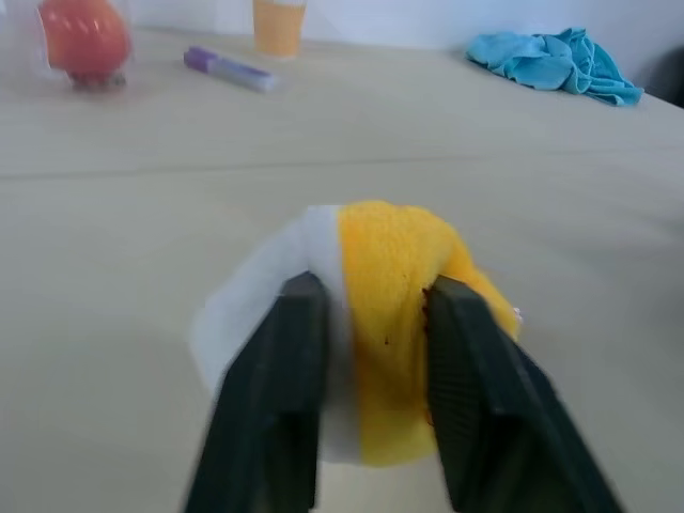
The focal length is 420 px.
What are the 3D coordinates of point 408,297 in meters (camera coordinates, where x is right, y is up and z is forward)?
(0.013, -0.008, 0.085)

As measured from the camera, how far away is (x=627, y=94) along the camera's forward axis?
680 millimetres

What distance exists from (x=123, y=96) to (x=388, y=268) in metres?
0.386

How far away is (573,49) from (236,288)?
0.820m

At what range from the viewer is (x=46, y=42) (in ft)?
1.131

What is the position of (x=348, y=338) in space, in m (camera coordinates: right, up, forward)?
(0.002, -0.016, 0.085)

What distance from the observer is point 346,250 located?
0.292 ft

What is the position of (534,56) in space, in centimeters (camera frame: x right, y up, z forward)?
(31.8, 33.3, 68.6)

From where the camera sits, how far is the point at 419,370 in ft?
0.281

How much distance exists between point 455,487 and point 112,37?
0.430m

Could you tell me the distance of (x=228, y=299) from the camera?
108 mm

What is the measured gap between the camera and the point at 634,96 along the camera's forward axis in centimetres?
68.0

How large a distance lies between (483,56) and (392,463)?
0.786m

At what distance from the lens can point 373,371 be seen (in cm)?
8.6

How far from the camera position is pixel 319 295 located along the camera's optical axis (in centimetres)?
7.9

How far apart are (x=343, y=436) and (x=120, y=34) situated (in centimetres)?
41.2

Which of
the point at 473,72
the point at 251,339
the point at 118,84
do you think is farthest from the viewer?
the point at 473,72

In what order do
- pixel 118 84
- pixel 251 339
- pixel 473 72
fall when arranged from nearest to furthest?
pixel 251 339 < pixel 118 84 < pixel 473 72

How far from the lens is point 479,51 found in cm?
73.3

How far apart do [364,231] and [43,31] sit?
397 mm

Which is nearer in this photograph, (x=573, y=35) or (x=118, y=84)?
(x=118, y=84)

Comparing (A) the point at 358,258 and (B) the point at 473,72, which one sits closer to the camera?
(A) the point at 358,258
